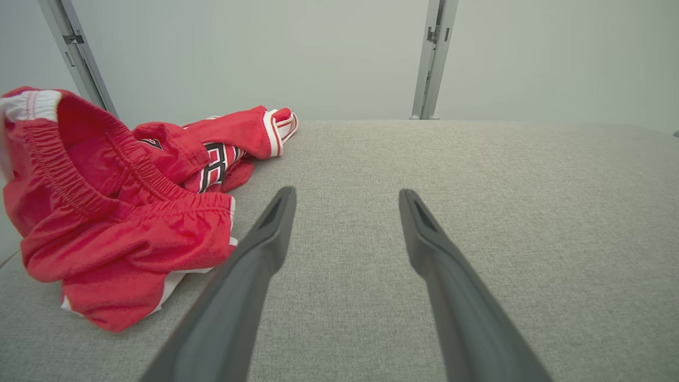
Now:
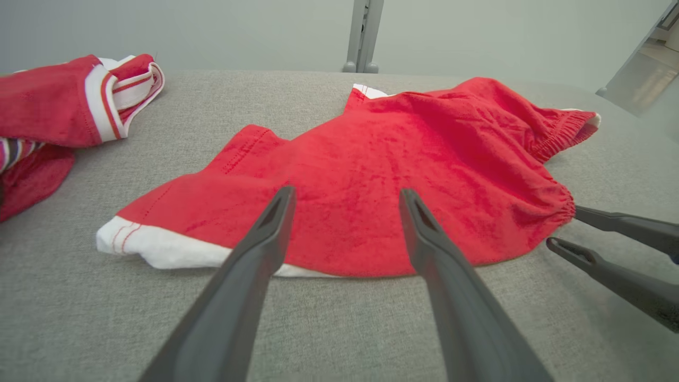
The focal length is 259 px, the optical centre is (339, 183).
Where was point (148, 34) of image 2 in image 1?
[261, 100]
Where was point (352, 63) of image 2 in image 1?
[416, 116]
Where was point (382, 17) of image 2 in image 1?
[442, 79]
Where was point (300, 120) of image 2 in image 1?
[391, 148]
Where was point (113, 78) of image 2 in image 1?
[274, 120]
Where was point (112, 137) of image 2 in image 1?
[276, 154]
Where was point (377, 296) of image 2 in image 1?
[461, 249]
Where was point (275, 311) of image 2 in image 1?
[392, 250]
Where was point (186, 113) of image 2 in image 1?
[313, 143]
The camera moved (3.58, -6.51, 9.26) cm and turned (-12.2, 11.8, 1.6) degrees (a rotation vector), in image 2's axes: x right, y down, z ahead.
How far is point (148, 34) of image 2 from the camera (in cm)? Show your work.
Same point in image 1: (261, 100)
Lens distortion: too large to triangulate
Depth: about 57.8 cm
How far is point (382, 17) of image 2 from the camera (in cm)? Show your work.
Same point in image 1: (442, 79)
Lens distortion: small
Without the rotation = (442, 79) rotated by (12.2, -11.8, -1.6) degrees = (388, 14)
Shift in x = 388 - 382 = 6 px, too small to triangulate
Depth: about 66.9 cm
